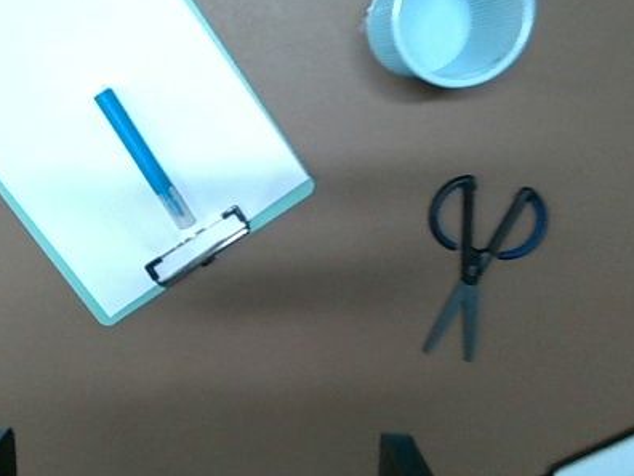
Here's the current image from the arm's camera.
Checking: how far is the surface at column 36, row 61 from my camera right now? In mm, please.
About 469mm.
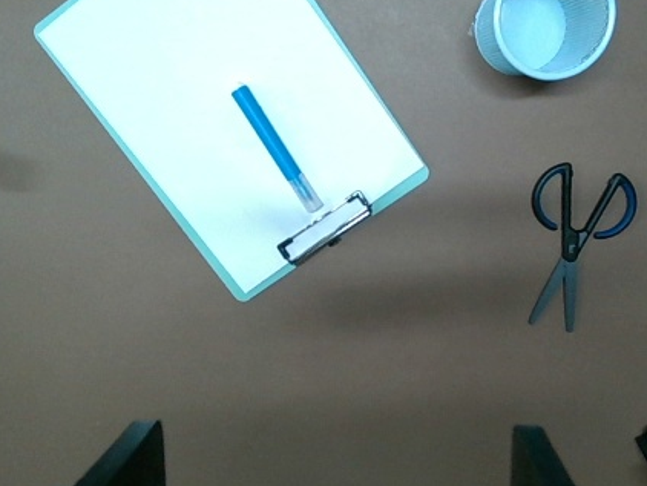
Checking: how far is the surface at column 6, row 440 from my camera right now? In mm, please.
About 648mm.
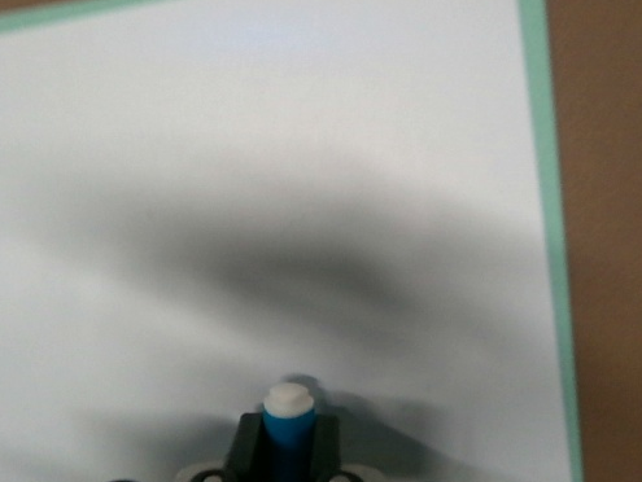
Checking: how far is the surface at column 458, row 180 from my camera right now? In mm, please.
About 161mm.
